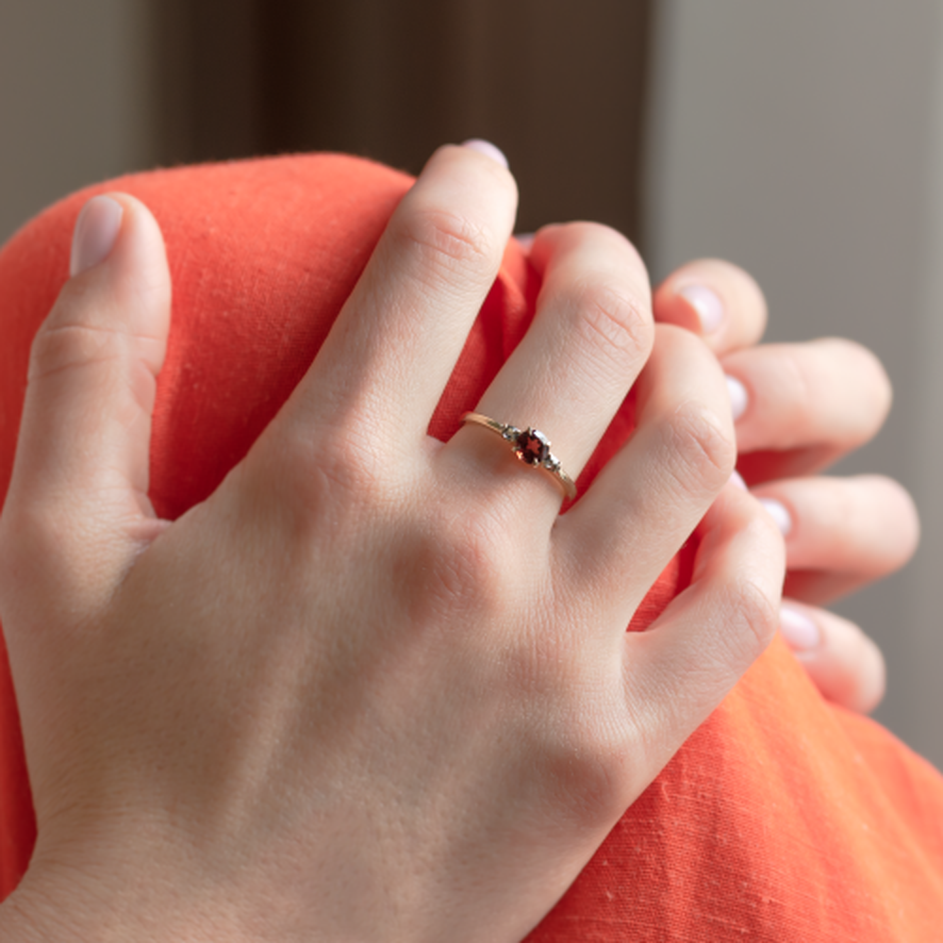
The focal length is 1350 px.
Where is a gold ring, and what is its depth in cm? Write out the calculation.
Location: (529, 449)
Opposite edges: (466, 413), (576, 485)
Size in the image = √((576 − 466)² + (485 − 413)²) = 131 px
Real size ≈ 1.9 cm
Depth = focal length × real size ÷ size in the image = 1350 × 1.9 ÷ 131 = 19.6 cm
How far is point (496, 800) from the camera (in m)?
0.193
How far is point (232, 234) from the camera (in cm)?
21.9
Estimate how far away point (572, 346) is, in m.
0.203
